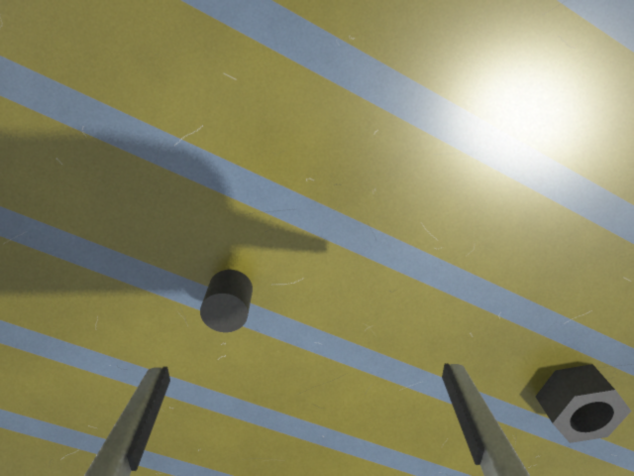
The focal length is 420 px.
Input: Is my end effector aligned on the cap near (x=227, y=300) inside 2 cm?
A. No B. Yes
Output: A.
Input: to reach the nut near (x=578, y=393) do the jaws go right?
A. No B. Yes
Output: B.
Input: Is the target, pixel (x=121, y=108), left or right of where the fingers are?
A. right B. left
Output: B.
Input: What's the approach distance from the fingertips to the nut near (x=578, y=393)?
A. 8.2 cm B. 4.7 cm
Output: B.
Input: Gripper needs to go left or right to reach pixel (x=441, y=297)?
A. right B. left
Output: A.
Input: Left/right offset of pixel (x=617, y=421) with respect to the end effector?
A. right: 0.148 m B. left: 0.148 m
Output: A.
